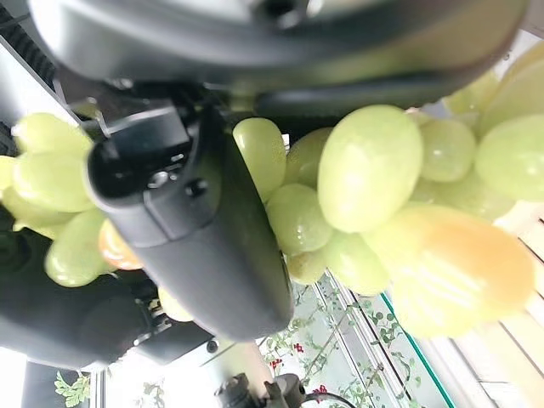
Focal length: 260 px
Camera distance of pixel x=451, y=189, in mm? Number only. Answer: 87
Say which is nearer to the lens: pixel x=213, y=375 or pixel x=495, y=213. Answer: pixel x=495, y=213
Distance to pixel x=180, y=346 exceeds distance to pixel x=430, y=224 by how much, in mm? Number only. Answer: 78
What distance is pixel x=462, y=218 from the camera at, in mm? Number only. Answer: 72
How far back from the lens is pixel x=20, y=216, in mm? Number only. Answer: 93
